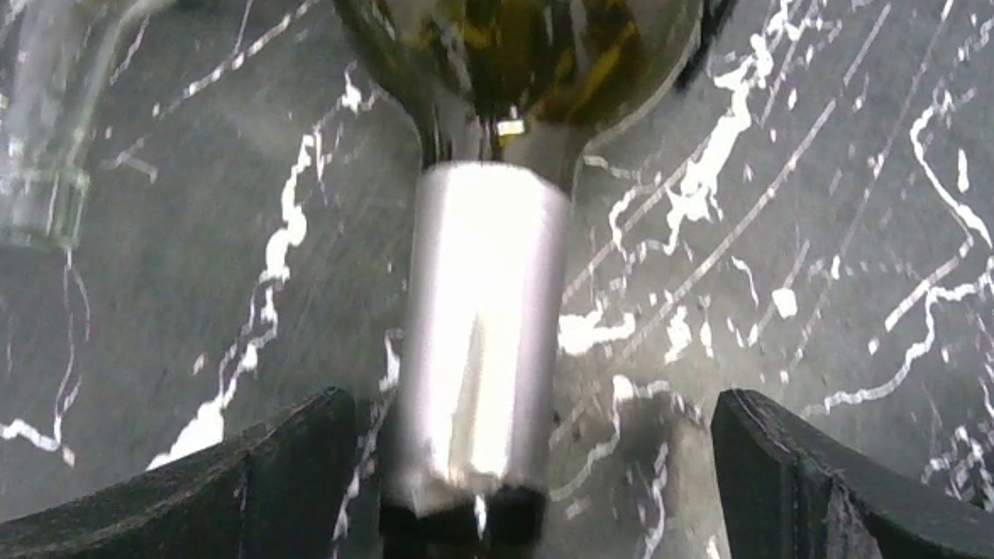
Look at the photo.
1. How far ahead of the fingertips is the bottle at pixel [520, 7], measured along the gripper's pointing direction, in cm? Tell me briefly.
About 4.0 cm, forward only.
